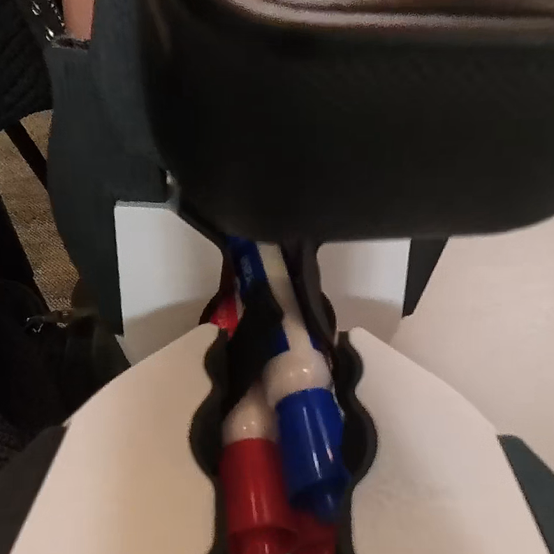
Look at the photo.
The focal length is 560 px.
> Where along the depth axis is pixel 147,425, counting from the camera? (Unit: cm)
I'd estimate 9.2 centimetres.
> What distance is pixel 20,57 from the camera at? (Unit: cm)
Roughly 23.7 centimetres.
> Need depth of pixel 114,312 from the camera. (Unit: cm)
15.0 centimetres or so.
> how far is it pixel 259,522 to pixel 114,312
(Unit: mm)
That's roughly 71 millimetres.
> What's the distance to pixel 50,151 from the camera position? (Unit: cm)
Roughly 13.0 centimetres.
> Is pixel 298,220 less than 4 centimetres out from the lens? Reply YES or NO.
NO
